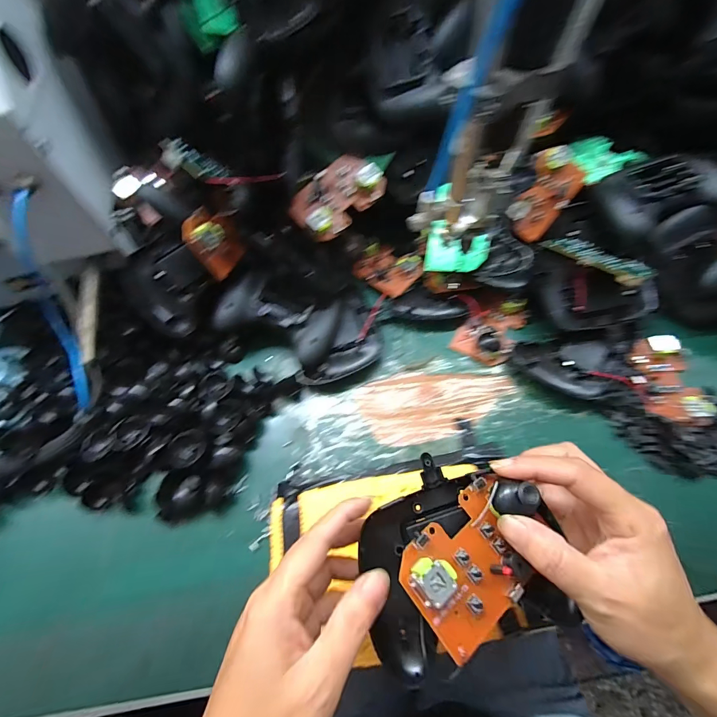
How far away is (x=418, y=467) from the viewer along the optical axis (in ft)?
1.051

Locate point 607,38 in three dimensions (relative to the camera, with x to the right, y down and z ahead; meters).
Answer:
(0.243, -0.313, 0.349)

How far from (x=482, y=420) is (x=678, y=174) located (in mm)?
318

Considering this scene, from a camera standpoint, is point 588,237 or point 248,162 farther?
point 588,237

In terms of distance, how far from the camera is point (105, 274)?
0.352 metres

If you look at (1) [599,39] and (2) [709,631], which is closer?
(2) [709,631]

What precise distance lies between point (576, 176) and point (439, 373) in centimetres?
26.1

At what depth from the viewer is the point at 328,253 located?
1.312ft

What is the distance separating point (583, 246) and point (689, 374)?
0.165 metres

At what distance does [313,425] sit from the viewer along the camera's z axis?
1.122 feet

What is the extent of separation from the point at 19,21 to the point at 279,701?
1.521ft

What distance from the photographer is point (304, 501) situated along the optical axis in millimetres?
295

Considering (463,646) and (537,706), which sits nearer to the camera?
(463,646)

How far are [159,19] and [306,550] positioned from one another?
391 mm

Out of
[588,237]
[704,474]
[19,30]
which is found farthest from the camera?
[588,237]

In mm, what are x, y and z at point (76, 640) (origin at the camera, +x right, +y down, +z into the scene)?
(-219, 219, 278)

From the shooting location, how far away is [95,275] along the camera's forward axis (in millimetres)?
355

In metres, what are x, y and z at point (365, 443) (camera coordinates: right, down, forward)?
(0.006, 0.078, 0.331)

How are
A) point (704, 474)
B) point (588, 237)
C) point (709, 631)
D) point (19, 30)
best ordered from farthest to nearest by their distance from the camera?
point (588, 237) → point (704, 474) → point (19, 30) → point (709, 631)

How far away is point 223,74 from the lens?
8.95 inches

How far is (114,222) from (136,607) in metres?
0.334

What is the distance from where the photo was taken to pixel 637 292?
0.364m

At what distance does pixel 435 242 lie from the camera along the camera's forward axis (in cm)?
37.0
